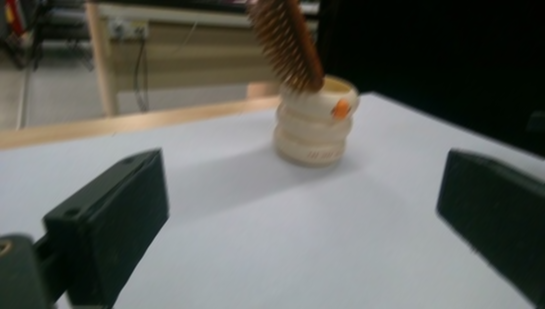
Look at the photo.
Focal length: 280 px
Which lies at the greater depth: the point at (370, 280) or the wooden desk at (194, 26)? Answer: the wooden desk at (194, 26)
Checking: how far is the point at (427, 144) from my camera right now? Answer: 48.2 cm
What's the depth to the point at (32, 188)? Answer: 27.0 cm
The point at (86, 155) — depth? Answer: 32.8 cm
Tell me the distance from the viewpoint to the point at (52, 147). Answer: 33.1 cm
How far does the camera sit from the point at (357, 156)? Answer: 41.6 cm
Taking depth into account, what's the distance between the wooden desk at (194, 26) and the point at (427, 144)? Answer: 137.1 cm
